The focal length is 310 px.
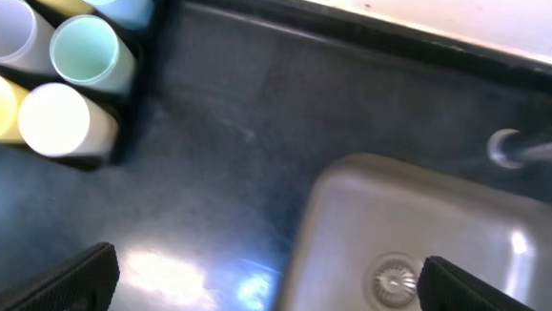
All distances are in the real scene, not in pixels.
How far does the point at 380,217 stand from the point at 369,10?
249 millimetres

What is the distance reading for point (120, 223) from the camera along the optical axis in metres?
0.40

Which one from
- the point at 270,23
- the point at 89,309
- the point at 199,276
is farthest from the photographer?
the point at 270,23

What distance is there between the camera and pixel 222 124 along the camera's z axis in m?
0.41

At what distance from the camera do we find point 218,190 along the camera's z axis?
1.319 ft

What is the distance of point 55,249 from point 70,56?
247 millimetres

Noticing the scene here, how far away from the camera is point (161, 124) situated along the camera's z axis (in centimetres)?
41.2

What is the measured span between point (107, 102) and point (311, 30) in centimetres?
27.3

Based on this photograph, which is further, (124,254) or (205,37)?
(205,37)

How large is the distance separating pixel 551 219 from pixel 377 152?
23.0 cm

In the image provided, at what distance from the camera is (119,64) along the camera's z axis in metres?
0.35

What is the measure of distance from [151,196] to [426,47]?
1.289 feet

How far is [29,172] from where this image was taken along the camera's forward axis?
16.14 inches

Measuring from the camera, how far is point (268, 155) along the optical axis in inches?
15.95

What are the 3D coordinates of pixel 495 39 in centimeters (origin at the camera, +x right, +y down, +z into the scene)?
(24.5, -13.0, 35.5)

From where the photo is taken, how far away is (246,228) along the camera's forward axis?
0.40m

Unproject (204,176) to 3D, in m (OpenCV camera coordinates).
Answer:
(-0.093, 0.027, 0.404)

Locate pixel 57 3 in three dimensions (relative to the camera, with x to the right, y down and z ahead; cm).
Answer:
(-25.5, -17.8, 35.6)

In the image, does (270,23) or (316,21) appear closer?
(316,21)

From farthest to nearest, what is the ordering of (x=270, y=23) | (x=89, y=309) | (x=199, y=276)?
(x=270, y=23), (x=199, y=276), (x=89, y=309)

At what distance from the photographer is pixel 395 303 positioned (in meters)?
0.39

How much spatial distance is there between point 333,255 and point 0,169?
1.508ft

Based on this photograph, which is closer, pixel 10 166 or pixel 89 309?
pixel 89 309
